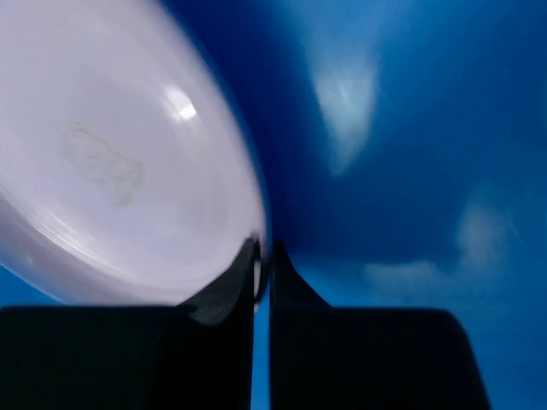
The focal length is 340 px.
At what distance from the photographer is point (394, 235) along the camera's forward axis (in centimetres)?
12.7

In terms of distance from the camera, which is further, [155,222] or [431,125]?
[155,222]

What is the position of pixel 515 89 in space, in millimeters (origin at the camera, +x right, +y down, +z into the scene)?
(64, -31, 90)

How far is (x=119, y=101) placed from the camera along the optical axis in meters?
0.131

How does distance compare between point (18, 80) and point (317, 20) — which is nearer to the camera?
point (317, 20)

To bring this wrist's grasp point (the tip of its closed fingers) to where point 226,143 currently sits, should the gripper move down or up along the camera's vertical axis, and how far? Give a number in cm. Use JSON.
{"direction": "up", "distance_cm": 4.2}

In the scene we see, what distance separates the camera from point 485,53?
9.0 centimetres

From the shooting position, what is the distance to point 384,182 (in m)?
0.120

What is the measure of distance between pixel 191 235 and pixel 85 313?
0.424 ft

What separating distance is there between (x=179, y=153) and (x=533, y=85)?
0.119 metres

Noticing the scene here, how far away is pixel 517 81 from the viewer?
9.0cm

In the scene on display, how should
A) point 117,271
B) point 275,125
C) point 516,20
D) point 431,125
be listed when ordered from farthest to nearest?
point 117,271
point 275,125
point 431,125
point 516,20

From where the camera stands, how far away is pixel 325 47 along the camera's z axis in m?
0.109

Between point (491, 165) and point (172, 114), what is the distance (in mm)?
111

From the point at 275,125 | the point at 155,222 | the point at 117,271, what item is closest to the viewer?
the point at 275,125

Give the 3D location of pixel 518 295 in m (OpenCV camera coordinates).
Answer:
(0.082, 0.032, 0.115)

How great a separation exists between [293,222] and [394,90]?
0.068 meters

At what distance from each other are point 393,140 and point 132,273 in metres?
0.160

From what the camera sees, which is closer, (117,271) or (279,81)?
(279,81)

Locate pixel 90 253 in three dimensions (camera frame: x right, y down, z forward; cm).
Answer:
(-11.2, 3.0, 19.5)

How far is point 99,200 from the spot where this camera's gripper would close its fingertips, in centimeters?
9.0

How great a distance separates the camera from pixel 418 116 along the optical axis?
10.5cm

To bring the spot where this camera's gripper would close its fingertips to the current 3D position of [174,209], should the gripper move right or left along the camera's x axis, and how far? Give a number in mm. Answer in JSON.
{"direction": "left", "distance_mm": 43}

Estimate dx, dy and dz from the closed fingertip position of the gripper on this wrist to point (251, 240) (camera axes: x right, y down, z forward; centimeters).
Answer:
(-0.6, -0.4, -1.3)

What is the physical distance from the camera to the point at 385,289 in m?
0.140

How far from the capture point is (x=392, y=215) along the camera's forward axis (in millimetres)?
124

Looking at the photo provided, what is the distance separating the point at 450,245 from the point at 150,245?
14.0 centimetres
